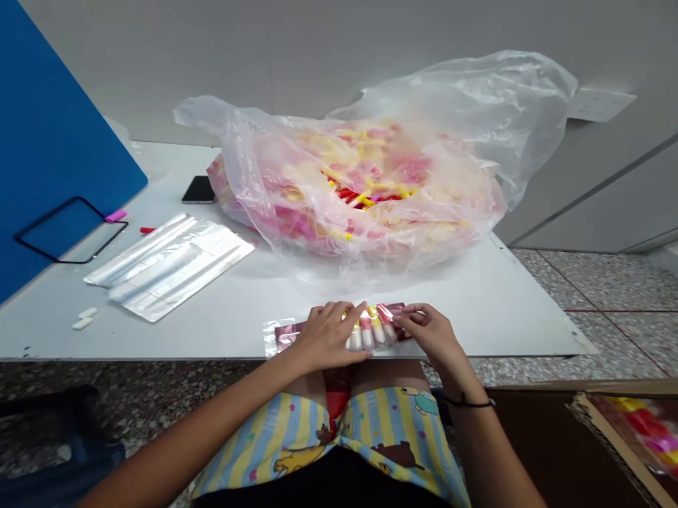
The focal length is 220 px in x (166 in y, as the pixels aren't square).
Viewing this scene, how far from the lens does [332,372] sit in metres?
0.918

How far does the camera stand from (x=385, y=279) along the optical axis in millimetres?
413

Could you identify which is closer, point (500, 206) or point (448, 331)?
point (448, 331)

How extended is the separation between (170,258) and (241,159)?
0.261 m

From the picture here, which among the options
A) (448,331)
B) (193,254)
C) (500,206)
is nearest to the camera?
(448,331)

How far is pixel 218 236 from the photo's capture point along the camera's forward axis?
0.441 metres

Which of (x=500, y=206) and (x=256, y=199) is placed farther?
(x=500, y=206)

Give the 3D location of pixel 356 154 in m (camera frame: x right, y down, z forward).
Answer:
(0.042, -0.329, 0.555)

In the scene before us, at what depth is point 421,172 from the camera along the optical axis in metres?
0.427

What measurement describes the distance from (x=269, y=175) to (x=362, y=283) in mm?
292

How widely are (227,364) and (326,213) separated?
0.913 metres

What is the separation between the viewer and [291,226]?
0.386 metres

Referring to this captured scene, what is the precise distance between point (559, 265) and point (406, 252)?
2.083 m

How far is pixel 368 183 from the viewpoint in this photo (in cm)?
48.9

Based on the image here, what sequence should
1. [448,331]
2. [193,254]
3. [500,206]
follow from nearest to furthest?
[448,331]
[193,254]
[500,206]

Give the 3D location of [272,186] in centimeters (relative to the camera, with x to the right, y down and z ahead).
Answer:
(-11.0, -14.7, 35.7)

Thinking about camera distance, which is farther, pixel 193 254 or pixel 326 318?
pixel 193 254

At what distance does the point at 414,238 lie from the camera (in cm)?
39.6

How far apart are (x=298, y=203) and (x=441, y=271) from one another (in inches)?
12.59

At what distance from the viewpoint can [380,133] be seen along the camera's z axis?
60.8 cm

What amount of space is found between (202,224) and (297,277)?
26.8cm

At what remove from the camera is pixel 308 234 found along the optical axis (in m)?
0.418

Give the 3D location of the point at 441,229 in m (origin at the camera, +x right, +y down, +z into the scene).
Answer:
(0.186, -0.059, 0.420)
